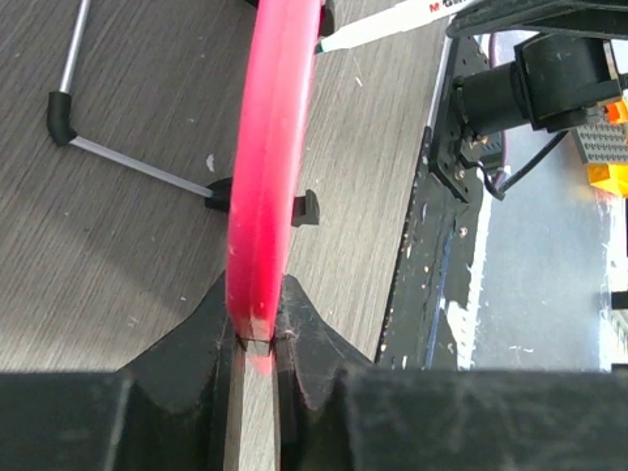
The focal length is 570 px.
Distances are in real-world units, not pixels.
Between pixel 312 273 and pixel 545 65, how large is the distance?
0.288 meters

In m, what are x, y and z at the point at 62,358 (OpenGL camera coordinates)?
(-0.114, -0.056, -0.248)

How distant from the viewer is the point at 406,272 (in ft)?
1.554

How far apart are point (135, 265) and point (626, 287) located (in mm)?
915

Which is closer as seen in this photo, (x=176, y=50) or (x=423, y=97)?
(x=176, y=50)

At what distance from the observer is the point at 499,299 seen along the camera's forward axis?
0.599 meters

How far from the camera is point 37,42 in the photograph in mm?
257

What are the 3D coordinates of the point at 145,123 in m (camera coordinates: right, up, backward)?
(-0.092, 0.061, -0.299)

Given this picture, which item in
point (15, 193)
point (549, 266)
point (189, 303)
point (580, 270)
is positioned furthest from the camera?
point (580, 270)

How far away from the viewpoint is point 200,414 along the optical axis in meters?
0.066

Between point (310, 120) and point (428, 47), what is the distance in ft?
0.734

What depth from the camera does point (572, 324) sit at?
752mm

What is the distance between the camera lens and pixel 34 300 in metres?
0.241

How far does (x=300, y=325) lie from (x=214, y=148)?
0.247 metres

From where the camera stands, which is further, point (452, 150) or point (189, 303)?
point (452, 150)

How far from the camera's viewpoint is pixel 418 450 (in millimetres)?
33

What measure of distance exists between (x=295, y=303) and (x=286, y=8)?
60 mm

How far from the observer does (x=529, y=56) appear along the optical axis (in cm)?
51.1

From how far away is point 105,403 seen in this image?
0.119 ft

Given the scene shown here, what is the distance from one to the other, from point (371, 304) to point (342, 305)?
0.111 ft

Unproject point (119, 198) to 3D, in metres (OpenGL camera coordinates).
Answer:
(-0.100, 0.019, -0.281)

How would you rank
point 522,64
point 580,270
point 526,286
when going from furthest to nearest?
point 580,270 > point 526,286 > point 522,64

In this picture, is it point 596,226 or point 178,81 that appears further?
point 596,226
